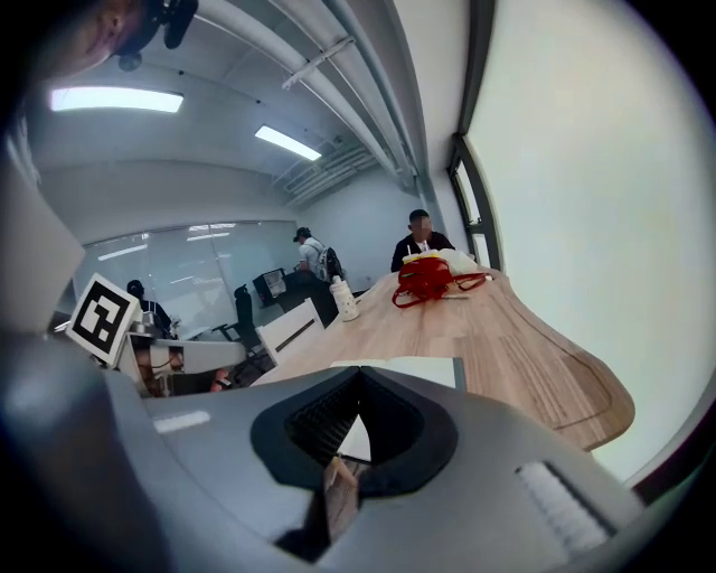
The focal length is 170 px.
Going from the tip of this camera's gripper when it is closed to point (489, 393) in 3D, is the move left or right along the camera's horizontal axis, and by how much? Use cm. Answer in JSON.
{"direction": "right", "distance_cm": 19.9}

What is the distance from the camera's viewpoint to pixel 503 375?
20.4cm

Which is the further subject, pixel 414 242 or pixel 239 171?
pixel 239 171

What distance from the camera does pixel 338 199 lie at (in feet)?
11.796

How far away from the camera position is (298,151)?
6.656 feet

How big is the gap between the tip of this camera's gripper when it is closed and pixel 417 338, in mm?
352

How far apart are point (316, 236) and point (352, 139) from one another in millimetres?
2343

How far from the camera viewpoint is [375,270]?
12.220ft

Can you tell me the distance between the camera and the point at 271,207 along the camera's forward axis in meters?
3.299

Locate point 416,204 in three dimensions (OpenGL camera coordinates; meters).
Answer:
(1.083, 1.545, -3.024)

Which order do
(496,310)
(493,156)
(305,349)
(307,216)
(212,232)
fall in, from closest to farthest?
1. (496,310)
2. (305,349)
3. (493,156)
4. (212,232)
5. (307,216)

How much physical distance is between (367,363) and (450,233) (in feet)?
7.487

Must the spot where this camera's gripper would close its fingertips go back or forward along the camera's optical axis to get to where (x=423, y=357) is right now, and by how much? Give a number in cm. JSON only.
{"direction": "forward", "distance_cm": 22.4}

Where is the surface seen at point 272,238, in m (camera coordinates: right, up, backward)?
(-1.921, 0.962, -3.338)

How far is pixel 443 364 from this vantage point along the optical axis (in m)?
0.289

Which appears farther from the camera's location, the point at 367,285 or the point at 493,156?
the point at 367,285

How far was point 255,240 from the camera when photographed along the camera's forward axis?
296.5cm

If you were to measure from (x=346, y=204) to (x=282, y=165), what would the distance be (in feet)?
5.315

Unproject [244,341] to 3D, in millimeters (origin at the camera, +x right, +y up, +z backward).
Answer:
(-1522, -764, -1876)

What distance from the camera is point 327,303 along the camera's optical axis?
142.6 cm

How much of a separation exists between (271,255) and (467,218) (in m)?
3.543

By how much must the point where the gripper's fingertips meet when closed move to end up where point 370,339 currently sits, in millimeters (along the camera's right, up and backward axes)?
(36, -115, -379)

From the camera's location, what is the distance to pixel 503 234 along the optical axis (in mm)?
1078

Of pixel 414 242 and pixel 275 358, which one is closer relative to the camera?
pixel 275 358

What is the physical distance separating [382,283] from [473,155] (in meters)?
1.310

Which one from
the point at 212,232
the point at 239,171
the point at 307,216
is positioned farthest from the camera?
the point at 307,216

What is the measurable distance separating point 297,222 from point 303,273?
3307 mm
